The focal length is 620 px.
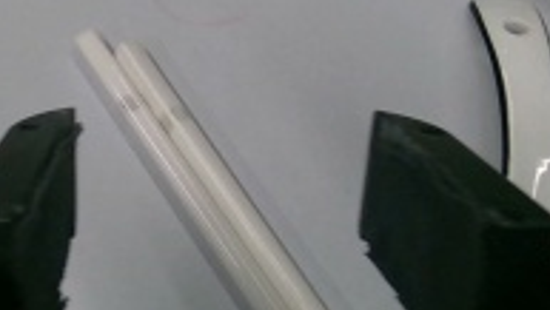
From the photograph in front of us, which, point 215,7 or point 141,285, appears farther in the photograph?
point 215,7

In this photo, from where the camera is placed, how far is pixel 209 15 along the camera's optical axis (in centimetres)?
19.3

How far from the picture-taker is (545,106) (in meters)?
0.170

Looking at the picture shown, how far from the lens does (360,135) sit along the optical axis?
0.569 feet

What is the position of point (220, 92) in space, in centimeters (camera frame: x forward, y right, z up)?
(17.9, -1.6, 1.8)

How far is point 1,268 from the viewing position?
0.222ft

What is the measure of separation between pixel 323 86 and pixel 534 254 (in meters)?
0.110

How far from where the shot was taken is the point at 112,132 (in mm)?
172

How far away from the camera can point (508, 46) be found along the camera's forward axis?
0.589 feet

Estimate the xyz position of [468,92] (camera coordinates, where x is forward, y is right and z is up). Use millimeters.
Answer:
(180, 52, 18)

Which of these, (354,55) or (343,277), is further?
(354,55)

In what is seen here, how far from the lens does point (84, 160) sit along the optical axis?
0.168 metres

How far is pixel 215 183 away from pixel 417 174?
0.273 feet

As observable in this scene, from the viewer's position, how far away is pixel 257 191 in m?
0.165

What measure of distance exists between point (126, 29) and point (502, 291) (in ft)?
0.476

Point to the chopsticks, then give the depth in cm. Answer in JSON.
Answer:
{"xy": [226, 206], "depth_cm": 16.2}

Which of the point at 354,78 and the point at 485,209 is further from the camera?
the point at 354,78
